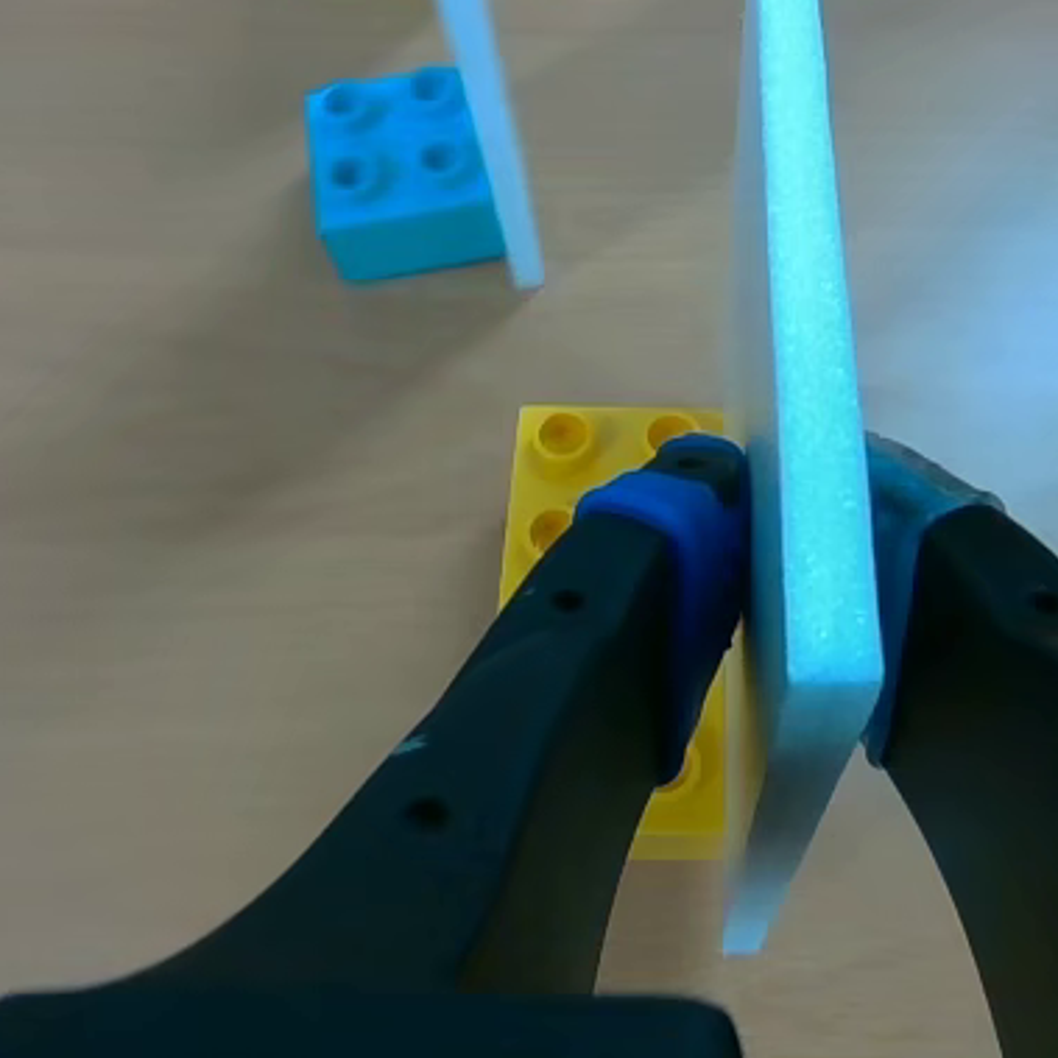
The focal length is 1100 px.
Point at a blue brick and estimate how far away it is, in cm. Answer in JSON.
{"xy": [403, 196], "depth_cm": 19.4}
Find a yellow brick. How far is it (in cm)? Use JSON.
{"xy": [576, 448], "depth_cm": 17.7}
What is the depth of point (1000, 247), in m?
0.210
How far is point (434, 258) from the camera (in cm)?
20.4
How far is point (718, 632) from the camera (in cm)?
11.2
